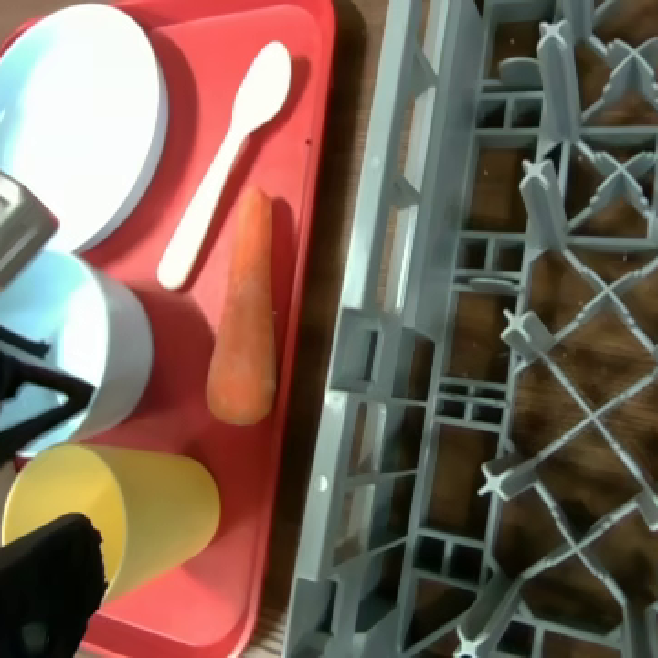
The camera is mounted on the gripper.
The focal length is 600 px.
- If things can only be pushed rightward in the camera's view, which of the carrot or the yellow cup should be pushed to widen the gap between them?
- The carrot.
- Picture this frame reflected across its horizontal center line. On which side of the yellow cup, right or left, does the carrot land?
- Right.
